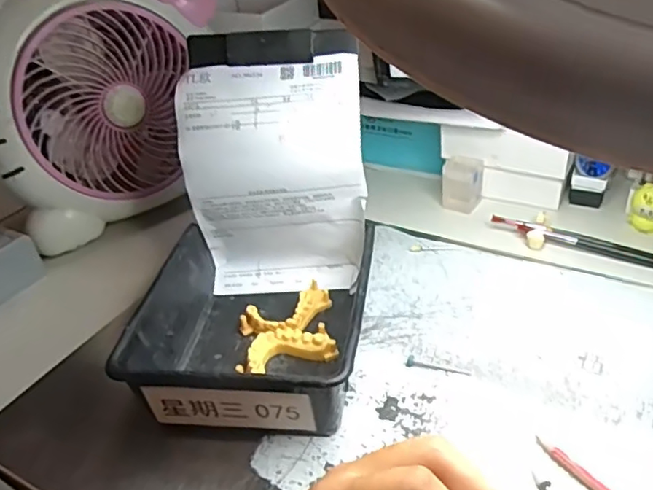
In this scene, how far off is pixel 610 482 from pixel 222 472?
243 millimetres

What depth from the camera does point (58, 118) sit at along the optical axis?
1.886ft

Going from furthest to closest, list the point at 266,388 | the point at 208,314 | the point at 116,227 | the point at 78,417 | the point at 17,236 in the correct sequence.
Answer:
the point at 116,227
the point at 17,236
the point at 208,314
the point at 78,417
the point at 266,388

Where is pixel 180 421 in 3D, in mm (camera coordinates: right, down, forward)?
(-99, 121, 402)

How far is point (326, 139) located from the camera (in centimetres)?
45.3

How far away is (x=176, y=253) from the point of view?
0.477 m

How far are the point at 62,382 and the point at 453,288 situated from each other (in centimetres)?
33.0

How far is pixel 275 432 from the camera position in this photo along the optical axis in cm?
40.3

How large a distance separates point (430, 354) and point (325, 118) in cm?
20.2

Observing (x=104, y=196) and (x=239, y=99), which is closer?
(x=239, y=99)

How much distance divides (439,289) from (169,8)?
394 millimetres

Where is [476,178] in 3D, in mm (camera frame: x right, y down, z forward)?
(155, -68, 589)

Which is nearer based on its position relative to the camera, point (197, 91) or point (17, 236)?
point (197, 91)

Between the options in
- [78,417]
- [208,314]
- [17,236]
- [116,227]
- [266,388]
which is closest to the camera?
[266,388]

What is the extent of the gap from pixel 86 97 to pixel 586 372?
52.0 cm

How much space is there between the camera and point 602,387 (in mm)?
401

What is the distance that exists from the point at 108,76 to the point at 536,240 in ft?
1.508

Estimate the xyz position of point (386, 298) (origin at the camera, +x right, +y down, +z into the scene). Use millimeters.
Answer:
(53, 47, 507)

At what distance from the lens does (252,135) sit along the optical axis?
0.469m

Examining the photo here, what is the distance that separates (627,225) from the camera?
561 mm

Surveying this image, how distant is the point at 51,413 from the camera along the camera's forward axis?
0.443m

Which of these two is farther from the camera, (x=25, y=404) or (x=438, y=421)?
(x=25, y=404)

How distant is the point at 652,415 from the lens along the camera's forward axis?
0.378 meters
